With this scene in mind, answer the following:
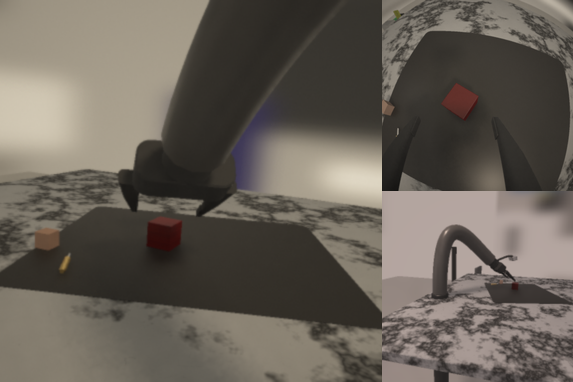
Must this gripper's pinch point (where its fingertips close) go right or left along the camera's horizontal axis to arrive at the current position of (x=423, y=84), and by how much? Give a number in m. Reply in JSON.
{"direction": "left", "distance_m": 0.096}

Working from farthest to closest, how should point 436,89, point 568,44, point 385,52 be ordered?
point 568,44 → point 385,52 → point 436,89

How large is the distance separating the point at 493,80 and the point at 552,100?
6.46 inches

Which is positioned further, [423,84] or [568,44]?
[568,44]

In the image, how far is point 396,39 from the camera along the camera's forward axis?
269 mm

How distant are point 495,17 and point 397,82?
0.41 m

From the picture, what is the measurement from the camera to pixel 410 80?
8.32 inches

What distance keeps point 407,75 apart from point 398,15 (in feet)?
8.06

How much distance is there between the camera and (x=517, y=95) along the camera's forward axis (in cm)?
21.2

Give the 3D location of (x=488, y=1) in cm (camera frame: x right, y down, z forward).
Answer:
(7.4, -50.4, 37.9)

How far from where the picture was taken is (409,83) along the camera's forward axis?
209mm

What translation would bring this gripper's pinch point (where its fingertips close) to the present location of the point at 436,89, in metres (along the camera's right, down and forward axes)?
(-0.060, -0.044, 0.085)

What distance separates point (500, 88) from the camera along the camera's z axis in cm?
21.5

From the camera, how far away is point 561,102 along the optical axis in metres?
0.21

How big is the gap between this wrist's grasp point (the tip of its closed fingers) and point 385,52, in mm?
395

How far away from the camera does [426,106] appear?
19.5 cm

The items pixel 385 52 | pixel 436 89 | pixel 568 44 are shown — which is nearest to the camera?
pixel 436 89

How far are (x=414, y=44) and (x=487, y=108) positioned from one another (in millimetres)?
299

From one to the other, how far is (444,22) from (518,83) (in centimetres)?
33.2

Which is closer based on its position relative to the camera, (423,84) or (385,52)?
(423,84)

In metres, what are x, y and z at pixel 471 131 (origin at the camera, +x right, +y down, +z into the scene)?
(-0.010, 0.069, 0.184)

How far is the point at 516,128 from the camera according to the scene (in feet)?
0.62

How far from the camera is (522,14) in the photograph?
35.0cm

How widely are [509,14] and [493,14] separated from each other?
3.17 inches

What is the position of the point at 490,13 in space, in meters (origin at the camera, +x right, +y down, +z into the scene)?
(0.062, -0.343, 0.325)

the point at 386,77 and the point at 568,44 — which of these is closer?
the point at 386,77
